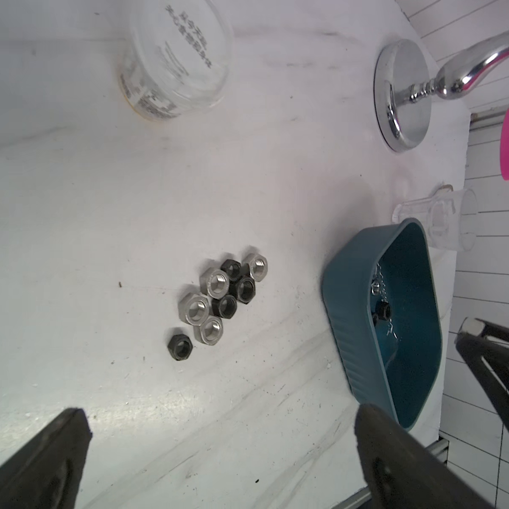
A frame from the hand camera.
distance, fingertips to the silver nut at (x=194, y=304):
6.1 inches
